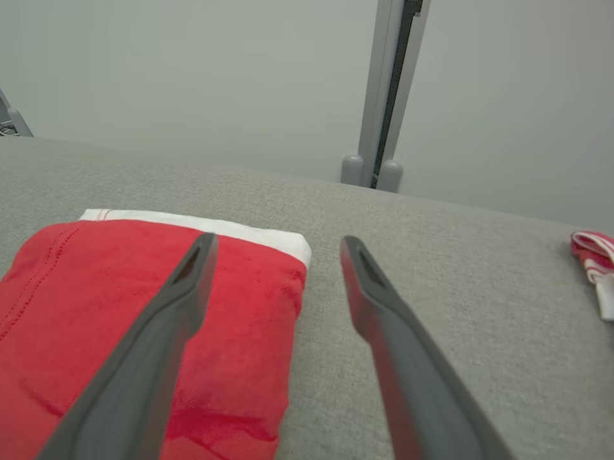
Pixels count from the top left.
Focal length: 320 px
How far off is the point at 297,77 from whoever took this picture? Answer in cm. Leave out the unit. 52.3
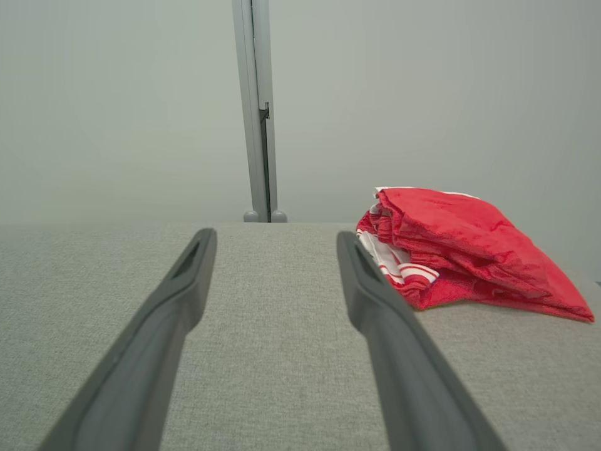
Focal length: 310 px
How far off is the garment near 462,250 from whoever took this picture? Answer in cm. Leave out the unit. 29.2
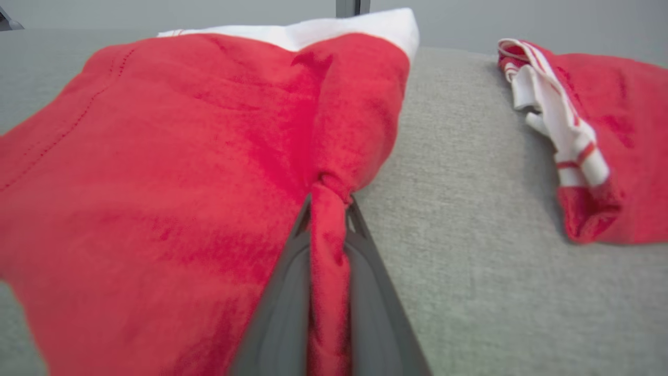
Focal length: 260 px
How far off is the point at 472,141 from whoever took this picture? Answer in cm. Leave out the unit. 15.2
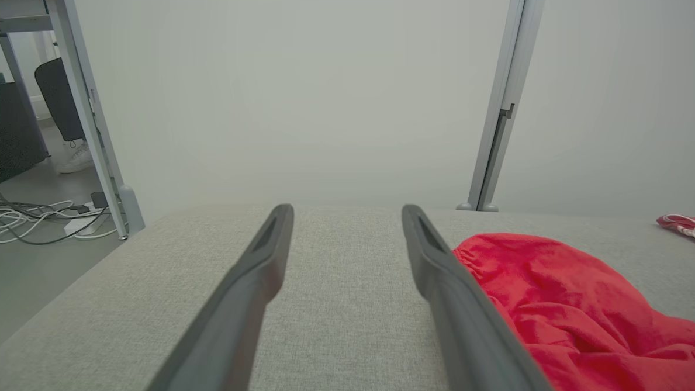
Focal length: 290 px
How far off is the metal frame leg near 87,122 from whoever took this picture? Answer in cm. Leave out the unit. 84.8
